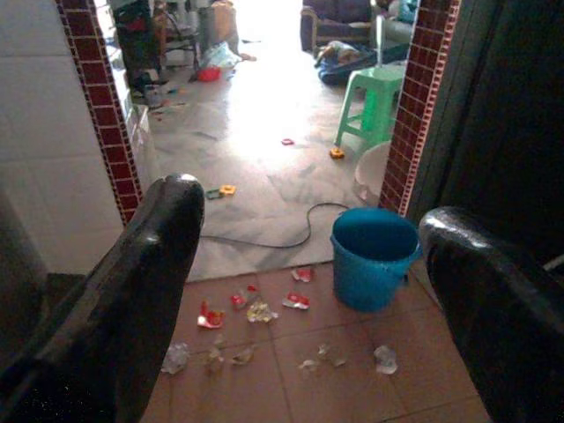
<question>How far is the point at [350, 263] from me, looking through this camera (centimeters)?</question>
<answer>It's about 97.6 cm away.</answer>
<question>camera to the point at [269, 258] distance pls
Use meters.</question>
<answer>About 1.263 m.</answer>
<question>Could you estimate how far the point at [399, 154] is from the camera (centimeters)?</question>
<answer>About 123.4 cm from the camera.</answer>
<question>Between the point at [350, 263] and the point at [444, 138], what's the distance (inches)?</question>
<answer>That's roughly 20.2 in.</answer>
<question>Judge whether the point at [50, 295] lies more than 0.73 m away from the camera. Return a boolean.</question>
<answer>true</answer>
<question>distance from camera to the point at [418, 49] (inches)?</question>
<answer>It's roughly 42.4 in from the lens.</answer>
